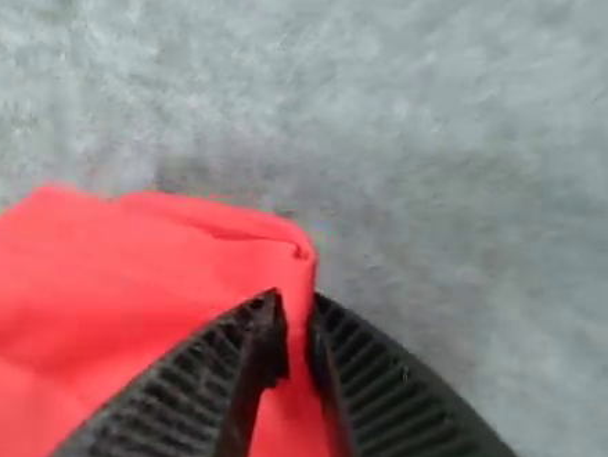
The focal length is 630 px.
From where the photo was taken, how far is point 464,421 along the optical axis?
0.09m

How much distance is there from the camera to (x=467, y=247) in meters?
0.19

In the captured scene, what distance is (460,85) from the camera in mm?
189

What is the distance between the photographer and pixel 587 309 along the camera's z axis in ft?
0.61

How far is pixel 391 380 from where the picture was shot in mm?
105

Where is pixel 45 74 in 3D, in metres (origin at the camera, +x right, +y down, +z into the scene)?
(-0.088, -0.053, 0.219)

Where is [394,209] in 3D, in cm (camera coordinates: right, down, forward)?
(2.9, -0.6, 19.8)

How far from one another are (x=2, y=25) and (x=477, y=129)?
0.541ft

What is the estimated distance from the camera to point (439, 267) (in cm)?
19.6

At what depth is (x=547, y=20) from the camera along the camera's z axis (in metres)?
0.18

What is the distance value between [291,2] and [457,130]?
66 millimetres

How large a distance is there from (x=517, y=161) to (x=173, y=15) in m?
0.12

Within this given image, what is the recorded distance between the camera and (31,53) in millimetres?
220

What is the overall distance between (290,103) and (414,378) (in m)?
0.12

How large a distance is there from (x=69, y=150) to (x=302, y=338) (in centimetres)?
12.7

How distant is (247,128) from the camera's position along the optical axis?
0.20m

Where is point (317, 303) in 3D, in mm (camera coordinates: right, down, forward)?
(3, 16, 136)

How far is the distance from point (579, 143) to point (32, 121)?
0.591 feet
